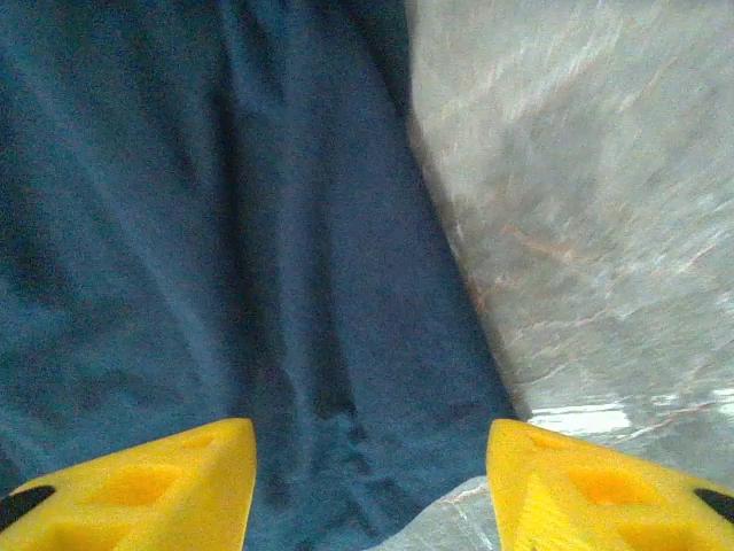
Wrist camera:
(1) What's the camera's distance to the spot at (687, 346), in mm? Digits only.
Solution: 137
(2) Measured from the camera, is the spot at (321, 418) farther than the spot at (703, 401)? (yes/no)
Solution: Yes.
(3) Estimate how far from the lens the spot at (135, 161) is. Answer in mm. Digits only.
Solution: 182
(4) is the spot at (672, 142) behind the spot at (286, 116) depth-wise
(yes/no)
Solution: No.
